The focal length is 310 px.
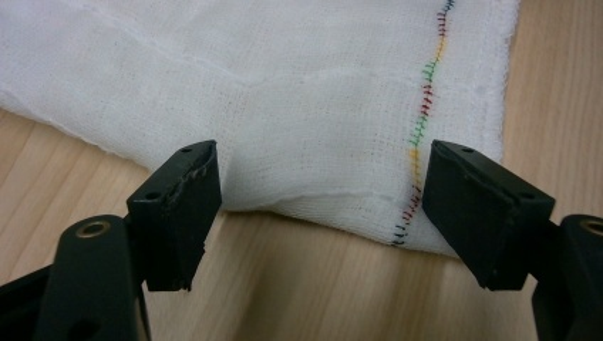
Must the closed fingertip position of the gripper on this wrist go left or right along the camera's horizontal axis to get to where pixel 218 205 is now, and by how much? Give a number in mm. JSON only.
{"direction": "left", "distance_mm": 32}

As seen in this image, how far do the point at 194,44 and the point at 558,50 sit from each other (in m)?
0.177

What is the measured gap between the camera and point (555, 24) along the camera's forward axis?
0.159m

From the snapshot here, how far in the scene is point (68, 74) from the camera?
0.459 feet

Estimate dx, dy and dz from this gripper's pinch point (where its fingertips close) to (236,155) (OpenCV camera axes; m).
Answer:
(-0.030, -0.001, 0.015)

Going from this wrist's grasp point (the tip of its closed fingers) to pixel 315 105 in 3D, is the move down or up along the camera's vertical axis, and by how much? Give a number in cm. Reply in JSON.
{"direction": "up", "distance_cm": 2.0}

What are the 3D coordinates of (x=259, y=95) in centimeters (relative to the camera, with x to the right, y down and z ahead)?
(-1.7, -3.1, 12.7)

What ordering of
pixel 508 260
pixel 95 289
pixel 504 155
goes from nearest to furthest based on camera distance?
pixel 95 289
pixel 508 260
pixel 504 155

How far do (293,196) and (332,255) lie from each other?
3.6 centimetres

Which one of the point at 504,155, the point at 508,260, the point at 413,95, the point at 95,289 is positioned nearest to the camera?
the point at 95,289

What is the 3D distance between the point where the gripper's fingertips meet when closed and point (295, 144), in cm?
1.1

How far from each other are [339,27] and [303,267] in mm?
105

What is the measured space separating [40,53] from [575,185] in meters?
0.249

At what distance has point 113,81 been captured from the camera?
0.137 meters

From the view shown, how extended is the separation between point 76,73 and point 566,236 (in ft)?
0.608

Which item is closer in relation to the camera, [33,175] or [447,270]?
[447,270]

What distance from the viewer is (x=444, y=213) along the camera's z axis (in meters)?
0.094

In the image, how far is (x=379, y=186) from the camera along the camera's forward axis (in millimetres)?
106

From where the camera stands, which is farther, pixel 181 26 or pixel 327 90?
pixel 181 26

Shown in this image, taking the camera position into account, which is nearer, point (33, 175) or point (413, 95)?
point (413, 95)

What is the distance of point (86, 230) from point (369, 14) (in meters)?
0.136

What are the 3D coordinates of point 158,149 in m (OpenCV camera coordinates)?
(-0.058, -0.009, 0.125)

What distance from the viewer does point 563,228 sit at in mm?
66

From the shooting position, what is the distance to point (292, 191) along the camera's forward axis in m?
0.112

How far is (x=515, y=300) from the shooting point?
12.0cm

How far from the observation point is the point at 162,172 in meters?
0.081

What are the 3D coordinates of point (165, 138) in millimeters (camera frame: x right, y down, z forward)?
(-55, -13, 125)
